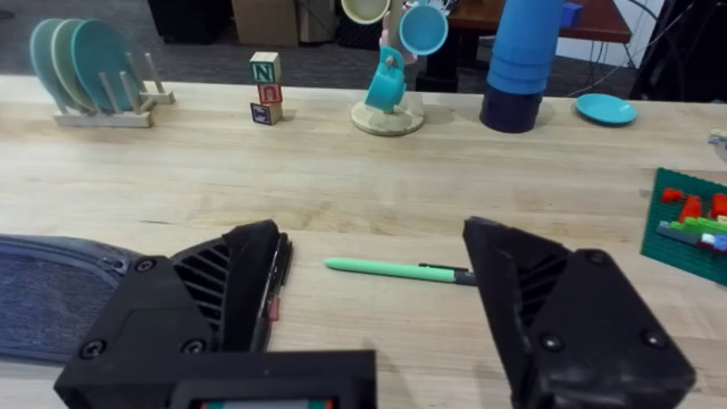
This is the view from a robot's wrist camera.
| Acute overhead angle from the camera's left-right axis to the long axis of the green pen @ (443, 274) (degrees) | 8 |
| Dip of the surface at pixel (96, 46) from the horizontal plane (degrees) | 78 |
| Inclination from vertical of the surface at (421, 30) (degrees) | 6 |
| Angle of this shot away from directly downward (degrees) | 49 |
